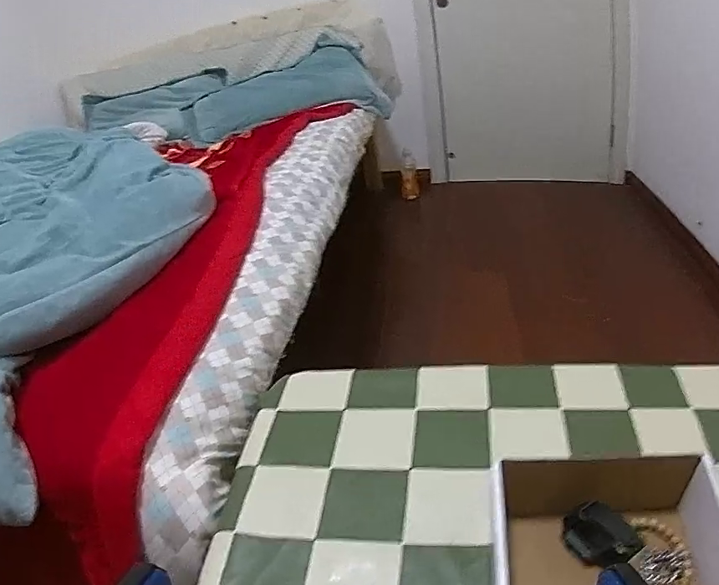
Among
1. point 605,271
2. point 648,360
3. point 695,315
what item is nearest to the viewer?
point 648,360

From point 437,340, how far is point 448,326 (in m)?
0.066

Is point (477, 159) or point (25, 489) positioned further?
point (477, 159)

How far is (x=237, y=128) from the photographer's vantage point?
5.874 feet

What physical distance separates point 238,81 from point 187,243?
148.1cm

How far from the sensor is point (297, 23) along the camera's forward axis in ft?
6.671

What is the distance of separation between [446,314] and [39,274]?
108.0 centimetres

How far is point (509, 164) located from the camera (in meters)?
2.327

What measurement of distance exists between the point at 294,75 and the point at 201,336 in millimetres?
1612

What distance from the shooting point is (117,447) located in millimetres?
460

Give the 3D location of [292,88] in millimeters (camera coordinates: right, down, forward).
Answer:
(-261, -811, 1895)

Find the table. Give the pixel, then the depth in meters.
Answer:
(367, 518), 0.408 meters

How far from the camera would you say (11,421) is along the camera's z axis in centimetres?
46.4

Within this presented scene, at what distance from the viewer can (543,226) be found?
190.1cm

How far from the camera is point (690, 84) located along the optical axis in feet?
4.798

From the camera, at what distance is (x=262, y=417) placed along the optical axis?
1.771 ft

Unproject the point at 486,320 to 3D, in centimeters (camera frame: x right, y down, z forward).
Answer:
(35.3, 7.1, 141.1)

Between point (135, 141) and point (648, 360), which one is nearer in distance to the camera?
point (135, 141)
